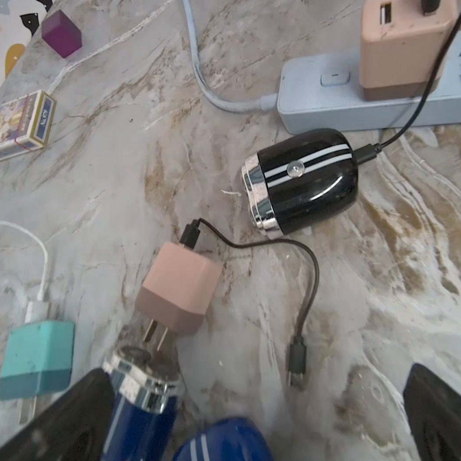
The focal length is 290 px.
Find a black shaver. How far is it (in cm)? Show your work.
Location: (299, 175)
Opposite edges: (249, 202), (354, 159)
Size in pixels = √((354 − 249)² + (202 − 159)²) = 113 px
Physical size ≈ 6.6 cm
Distance from the camera = focal length × physical size / size in pixels = 290 × 6.6 / 113 = 16.9 cm
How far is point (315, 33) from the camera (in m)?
0.244
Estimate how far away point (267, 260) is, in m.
0.196
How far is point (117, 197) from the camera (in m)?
0.259
